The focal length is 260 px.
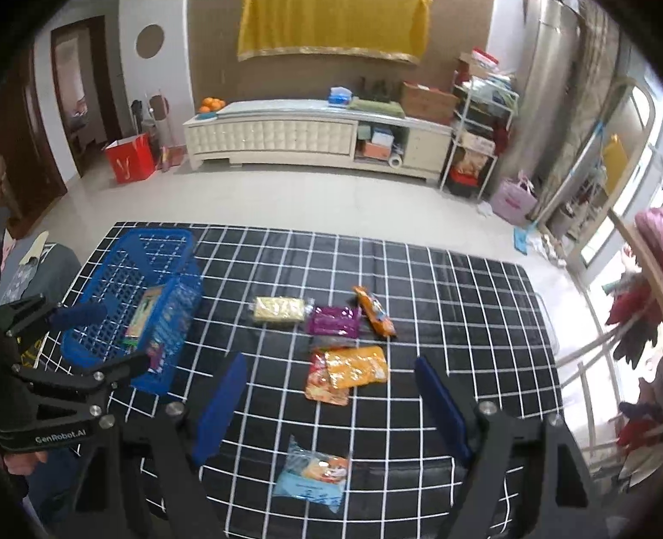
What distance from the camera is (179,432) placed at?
0.060 m

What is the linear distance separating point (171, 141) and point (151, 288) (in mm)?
2003

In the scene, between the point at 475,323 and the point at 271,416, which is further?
the point at 475,323

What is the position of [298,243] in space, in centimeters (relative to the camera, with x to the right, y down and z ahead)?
(-6.9, -5.4, 54.1)

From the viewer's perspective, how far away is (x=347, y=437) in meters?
0.303

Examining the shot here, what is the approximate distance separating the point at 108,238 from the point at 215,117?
47.81 inches

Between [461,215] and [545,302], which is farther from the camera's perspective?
[461,215]

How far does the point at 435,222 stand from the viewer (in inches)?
53.28

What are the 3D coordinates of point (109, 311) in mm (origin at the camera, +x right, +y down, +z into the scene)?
(-383, 66, 328)

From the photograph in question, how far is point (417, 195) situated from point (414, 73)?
86.7 cm

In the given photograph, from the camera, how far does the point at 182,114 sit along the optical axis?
158.1 cm

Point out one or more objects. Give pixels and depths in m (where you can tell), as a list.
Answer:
- orange printed stick pack [374,311]: 0.417 m
- pale yellow clear-wrapped block [280,309]
- red printed packet [323,382]: 0.350 m
- flat orange sachet [357,367]: 0.362 m
- purple foil pouch [334,322]: 0.388 m
- blue plastic mesh basket [128,303]

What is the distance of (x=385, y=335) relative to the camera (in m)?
0.400

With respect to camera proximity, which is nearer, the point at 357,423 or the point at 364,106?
the point at 357,423

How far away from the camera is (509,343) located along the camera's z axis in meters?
0.406

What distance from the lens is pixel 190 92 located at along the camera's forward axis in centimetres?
145.0

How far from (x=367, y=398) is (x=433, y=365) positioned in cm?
28.6

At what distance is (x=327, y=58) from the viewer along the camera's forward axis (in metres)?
1.305
